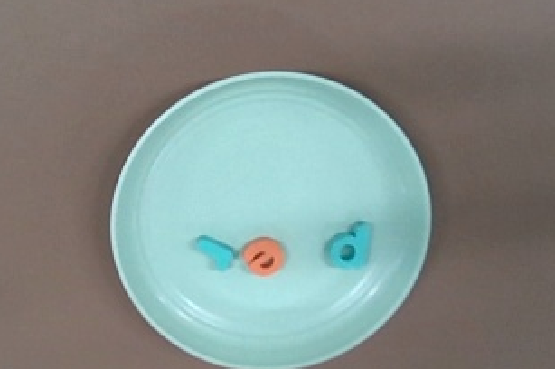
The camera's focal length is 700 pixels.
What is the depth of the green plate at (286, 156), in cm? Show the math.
Actual size ≈ 19.8 cm
Edges: (111, 221), (429, 221)
Apparent size = 429 - 111 = 318 px
Depth = focal length · actual size / apparent size = 700 · 19.8 / 318 = 43.6 cm
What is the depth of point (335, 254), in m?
0.46
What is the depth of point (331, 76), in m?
0.42
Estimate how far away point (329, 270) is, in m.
0.47
